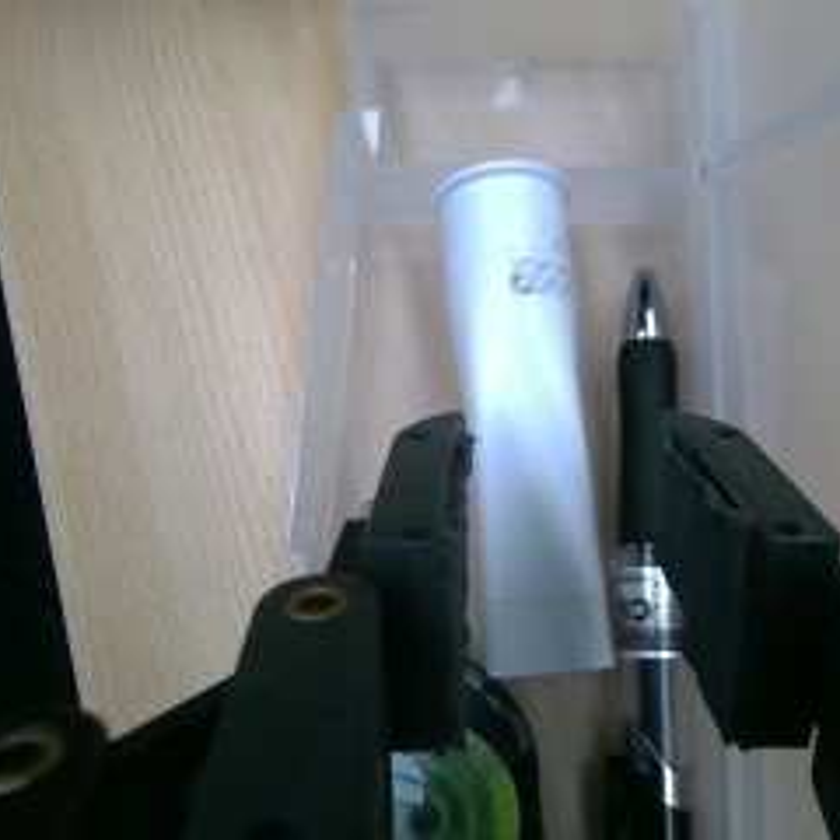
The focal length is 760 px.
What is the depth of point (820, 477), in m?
0.15
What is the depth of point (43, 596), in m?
0.22
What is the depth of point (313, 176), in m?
0.17
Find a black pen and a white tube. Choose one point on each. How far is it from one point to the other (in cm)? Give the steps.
Black pen: pixel (645, 603), depth: about 13.2 cm
White tube: pixel (502, 201), depth: about 13.5 cm
Difference across the image: about 7.5 cm
Depth difference = 13.5 - 13.2 = 0.3 cm
Straight-line distance = sqrt(difference across the image^2 + depth difference^2) = sqrt(7.5^2 + 0.3^2) = 7.5 cm
